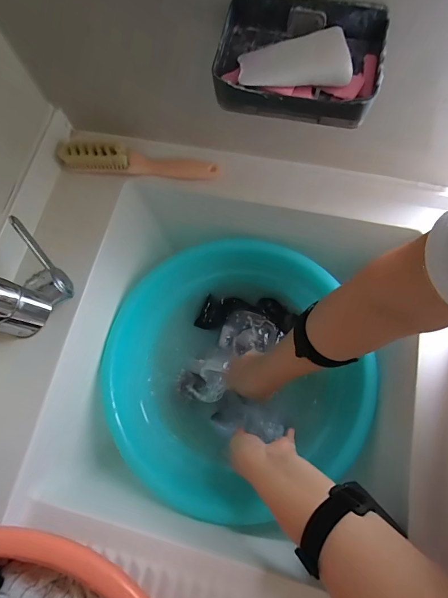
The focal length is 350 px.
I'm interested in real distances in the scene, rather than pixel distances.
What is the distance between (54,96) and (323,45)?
1.310ft

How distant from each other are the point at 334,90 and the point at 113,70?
0.310 metres

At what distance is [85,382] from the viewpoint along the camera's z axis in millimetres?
542

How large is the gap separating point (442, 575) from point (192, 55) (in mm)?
536

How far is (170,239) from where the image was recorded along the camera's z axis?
61.2cm

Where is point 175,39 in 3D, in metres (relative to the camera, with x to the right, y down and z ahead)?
(-0.051, -0.280, 0.359)

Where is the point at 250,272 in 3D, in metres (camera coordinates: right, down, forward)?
(0.045, -0.047, 0.570)

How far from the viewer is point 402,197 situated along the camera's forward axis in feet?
1.487

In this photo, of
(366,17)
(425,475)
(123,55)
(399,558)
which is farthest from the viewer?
(123,55)

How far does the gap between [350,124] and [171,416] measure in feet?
1.555

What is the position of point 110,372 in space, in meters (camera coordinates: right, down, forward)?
(-0.163, 0.104, 0.515)

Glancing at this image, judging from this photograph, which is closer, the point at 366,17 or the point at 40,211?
the point at 366,17

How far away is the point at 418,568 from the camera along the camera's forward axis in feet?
0.935

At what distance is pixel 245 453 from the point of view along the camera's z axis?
406 mm

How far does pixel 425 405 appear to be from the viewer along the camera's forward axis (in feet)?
1.216

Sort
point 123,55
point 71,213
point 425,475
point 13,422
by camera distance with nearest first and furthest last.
point 425,475 < point 123,55 < point 13,422 < point 71,213

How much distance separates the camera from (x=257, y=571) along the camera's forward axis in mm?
373

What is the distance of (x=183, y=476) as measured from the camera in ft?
1.584

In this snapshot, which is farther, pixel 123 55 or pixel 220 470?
pixel 220 470

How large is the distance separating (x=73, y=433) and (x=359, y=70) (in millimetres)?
547

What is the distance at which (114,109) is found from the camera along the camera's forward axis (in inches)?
19.04

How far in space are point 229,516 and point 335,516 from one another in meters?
0.168

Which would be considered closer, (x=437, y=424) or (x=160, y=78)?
(x=437, y=424)
